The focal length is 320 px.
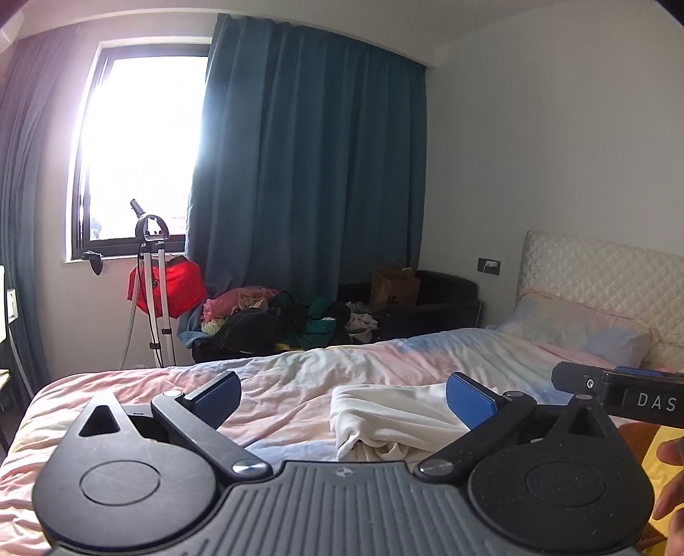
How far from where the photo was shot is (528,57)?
128.0cm

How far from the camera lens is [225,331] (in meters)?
1.374

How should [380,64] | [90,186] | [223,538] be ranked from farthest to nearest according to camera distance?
[380,64] → [90,186] → [223,538]

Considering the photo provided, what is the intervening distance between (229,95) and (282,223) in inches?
34.75

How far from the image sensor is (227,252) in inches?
67.82

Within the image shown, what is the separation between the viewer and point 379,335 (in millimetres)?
1671

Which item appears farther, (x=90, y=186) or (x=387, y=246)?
(x=387, y=246)

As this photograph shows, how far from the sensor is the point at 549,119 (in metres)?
1.285

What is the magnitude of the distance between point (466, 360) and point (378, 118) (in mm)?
1824

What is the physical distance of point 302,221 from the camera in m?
1.931

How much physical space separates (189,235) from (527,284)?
6.075 feet

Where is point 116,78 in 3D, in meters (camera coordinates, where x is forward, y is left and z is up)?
(1.294, 1.518, 1.447)

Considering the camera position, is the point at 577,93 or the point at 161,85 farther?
the point at 161,85

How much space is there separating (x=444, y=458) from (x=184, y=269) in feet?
5.176

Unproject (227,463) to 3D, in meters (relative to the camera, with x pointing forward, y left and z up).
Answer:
(0.061, 0.027, -0.037)

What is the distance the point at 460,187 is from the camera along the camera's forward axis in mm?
1990

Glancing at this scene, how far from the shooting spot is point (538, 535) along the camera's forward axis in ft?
0.116

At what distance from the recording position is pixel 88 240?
1480 mm

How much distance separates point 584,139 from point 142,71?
265.4cm

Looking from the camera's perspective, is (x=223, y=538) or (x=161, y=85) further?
(x=161, y=85)

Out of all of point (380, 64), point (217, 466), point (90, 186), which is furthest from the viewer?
point (380, 64)

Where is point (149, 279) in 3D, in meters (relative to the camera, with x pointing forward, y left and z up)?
(1.147, 0.818, 0.075)

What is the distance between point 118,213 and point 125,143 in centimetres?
45.1
